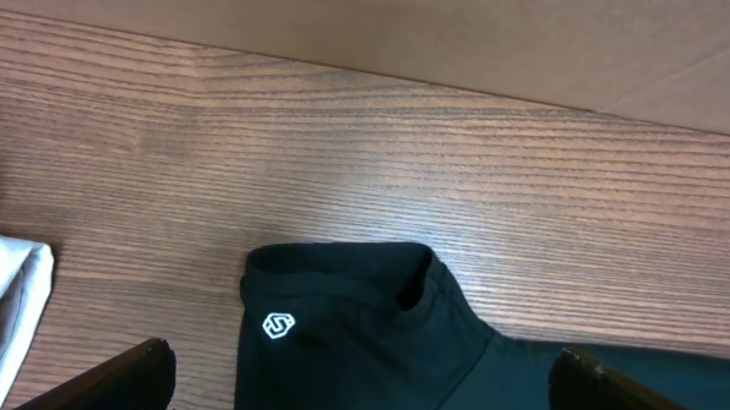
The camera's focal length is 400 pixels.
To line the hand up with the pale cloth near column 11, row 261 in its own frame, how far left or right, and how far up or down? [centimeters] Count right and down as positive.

[-19.1, 4.1]

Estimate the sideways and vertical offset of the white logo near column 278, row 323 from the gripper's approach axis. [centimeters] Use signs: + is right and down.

[-5.4, 9.4]

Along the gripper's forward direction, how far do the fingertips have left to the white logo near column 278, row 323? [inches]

4.9

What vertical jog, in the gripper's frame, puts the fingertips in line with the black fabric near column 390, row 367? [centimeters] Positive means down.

12.1

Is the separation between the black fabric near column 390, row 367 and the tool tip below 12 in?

Yes

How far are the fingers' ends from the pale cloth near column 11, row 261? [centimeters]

22.4

